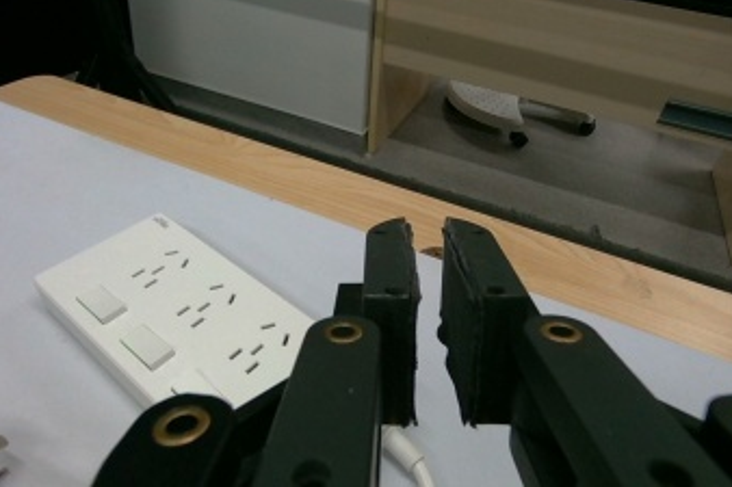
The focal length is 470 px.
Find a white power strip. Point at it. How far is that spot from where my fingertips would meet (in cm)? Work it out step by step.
Where the fingertips would meet: pixel (421, 254), depth ≈ 11.2 cm
White power strip: pixel (189, 330), depth ≈ 25.4 cm
Ahead = object depth - fingertip depth = 25.4 - 11.2 = 14.2 cm
Right of the fingertips ≈ -11.4 cm
Down from the fingertips ≈ 4.9 cm
Total distance = √(ahead² + right² + down²) = √(14.2² + (-11.4)² + 4.9²) = 18.9 cm
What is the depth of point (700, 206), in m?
1.57
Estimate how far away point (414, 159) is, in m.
1.65
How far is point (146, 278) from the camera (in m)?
0.28
